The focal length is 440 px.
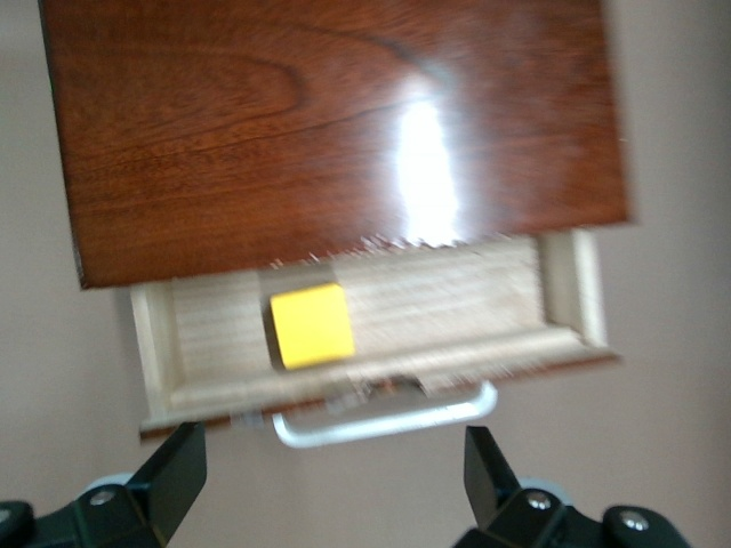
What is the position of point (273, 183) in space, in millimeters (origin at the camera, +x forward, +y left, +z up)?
(258, 55, 54)

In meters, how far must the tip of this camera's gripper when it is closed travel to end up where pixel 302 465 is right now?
0.341

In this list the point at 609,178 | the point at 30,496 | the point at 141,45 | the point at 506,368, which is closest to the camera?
the point at 141,45

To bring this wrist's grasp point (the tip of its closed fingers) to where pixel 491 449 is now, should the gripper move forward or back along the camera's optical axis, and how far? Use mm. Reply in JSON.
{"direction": "back", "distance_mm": 35}

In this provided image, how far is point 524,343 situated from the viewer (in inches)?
12.88

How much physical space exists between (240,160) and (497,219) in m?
0.158

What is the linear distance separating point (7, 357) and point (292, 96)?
40.5 centimetres

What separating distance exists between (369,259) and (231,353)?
13.1 centimetres

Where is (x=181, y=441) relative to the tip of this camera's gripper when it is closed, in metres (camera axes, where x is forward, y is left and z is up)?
(-0.031, 0.046, 0.010)

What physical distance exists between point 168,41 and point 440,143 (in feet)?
0.552

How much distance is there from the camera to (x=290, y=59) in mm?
258

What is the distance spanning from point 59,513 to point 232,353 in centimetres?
24.1

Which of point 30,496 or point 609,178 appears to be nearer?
point 609,178

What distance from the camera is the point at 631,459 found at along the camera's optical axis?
19.91 inches

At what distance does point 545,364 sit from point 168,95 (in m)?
0.294

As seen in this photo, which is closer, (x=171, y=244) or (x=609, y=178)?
(x=171, y=244)

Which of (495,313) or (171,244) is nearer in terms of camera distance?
(171,244)

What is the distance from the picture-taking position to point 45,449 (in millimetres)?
441

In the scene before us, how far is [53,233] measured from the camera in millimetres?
435

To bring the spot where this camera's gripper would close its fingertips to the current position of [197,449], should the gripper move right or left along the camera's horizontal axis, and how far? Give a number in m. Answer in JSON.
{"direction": "left", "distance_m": 0.046}

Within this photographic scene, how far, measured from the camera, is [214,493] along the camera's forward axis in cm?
45.9

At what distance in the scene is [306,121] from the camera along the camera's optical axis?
259mm

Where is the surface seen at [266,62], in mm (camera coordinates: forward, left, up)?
(256, 59, 125)

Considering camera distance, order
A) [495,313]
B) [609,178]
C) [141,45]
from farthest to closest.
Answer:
[495,313], [609,178], [141,45]

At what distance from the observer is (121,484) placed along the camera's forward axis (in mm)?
112

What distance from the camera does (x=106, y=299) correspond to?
0.441m

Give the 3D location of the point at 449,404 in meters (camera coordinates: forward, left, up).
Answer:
(0.335, -0.061, -0.098)
